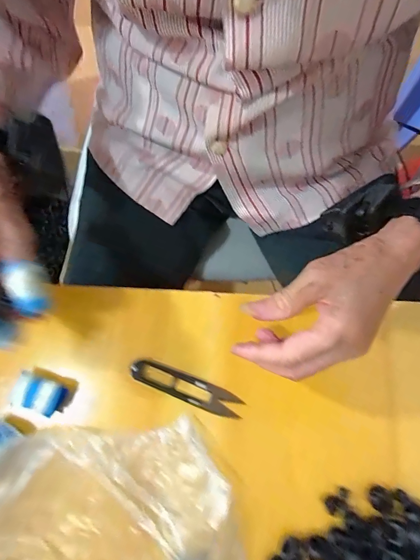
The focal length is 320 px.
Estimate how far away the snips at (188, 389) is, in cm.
27.9
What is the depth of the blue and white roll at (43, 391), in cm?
26.8
